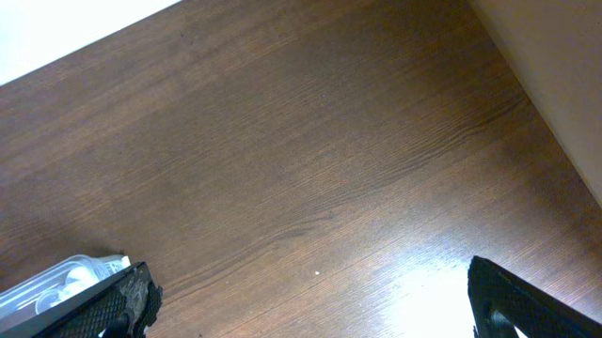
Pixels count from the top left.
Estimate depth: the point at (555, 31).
419 millimeters or so.

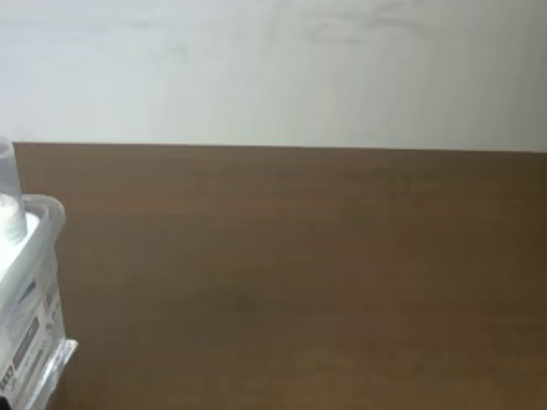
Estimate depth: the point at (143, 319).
372 millimeters or so.

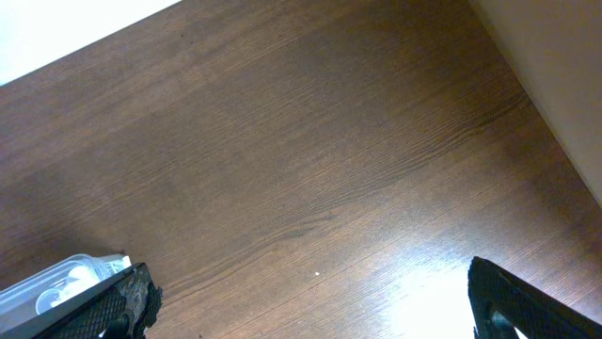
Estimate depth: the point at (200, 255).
443 millimeters or so.

